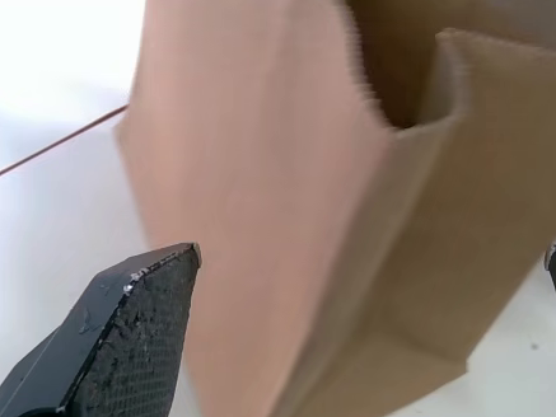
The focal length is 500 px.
How much distance separates the camera from the point at (32, 169), in millimetres?
261 millimetres
Check: the point at (160, 383) nearer than 100 millimetres to camera?
yes
How far off is the point at (38, 360) from whoever took this picture, in millimetres?
63 millimetres
How much distance separates the camera from the point at (4, 393), in millimetres?
60 millimetres
How far does the camera sit from the point at (458, 37), in millimetres?
84 millimetres
Need depth of the point at (171, 309) from the camera. Answer in millimetres.
87 millimetres
